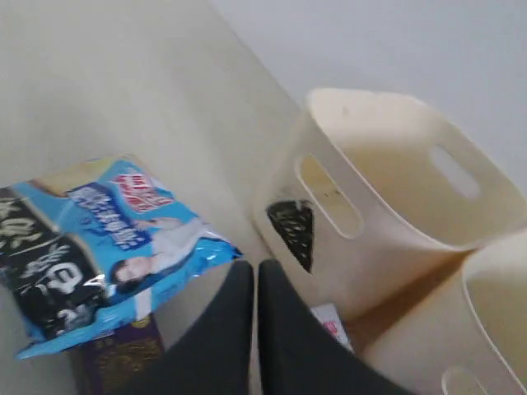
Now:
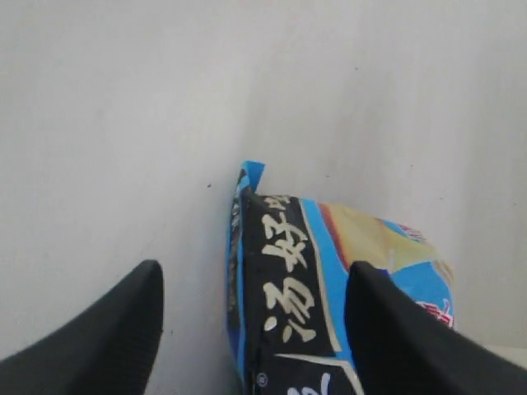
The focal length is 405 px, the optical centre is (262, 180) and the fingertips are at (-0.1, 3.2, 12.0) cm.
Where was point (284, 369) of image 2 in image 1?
[20, 257]
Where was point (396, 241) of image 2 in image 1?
[95, 164]
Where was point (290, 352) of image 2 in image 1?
[22, 250]
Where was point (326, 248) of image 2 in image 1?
[36, 195]
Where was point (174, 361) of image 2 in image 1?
out of view
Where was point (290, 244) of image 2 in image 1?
[1, 206]
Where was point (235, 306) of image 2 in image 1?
out of view
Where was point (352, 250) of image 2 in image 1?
[60, 186]
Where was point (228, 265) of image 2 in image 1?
out of view
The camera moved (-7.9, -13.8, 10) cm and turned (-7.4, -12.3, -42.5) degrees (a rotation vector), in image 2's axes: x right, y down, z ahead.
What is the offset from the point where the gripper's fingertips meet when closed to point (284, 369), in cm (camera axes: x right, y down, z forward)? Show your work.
In image 1: (20, 257)
Lens distortion: small
Without the rotation = (20, 257) rotated by (7.4, 12.3, 42.5) degrees = (146, 66)
Disparity in y = 66 - 369 = -303 px
Pixels from centre = 66 - 180 = -114 px
Depth = (focal length * move down - pixels from centre * move ahead) / disparity = (405 * (-13.8) - (-114) * 10) / (-303) = (-5589 - (-1140)) / (-303) = -4449 / (-303) = 14.7 cm
Right of the camera = (x - centre x) * depth / focal length = (284 - 262) * 14.7 / 405 = 0.8 cm
Down from the camera = (y - centre y) * depth / focal length = (369 - 180) * 14.7 / 405 = 6.9 cm
Offset = (right, down, depth) - fingertips = (0.8, 6.9, 14.7) - (-0.1, 3.2, 12.0) = (0.9, 3.7, 2.7) cm
Would the fingertips close on that exact spot? no
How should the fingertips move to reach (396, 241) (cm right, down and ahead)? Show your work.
In image 1: (95, 164)
Lens distortion: small
Without the rotation = (95, 164) rotated by (7.4, 12.3, 42.5) degrees = (250, 41)
Disparity in y = 41 - 241 = -200 px
Pixels from centre = 41 - 180 = -139 px
Depth = (focal length * move down - pixels from centre * move ahead) / disparity = (405 * (-13.8) - (-139) * 10) / (-200) = (-5589 - (-1390)) / (-200) = -4199 / (-200) = 21.0 cm
Right of the camera = (x - centre x) * depth / focal length = (396 - 262) * 21.0 / 405 = 6.9 cm
Down from the camera = (y - centre y) * depth / focal length = (241 - 180) * 21.0 / 405 = 3.2 cm
Offset = (right, down, depth) - fingertips = (6.9, 3.2, 21.0) - (-0.1, 3.2, 12.0) = (7.0, 0.0, 9.0) cm
Would the fingertips close on that exact spot? no
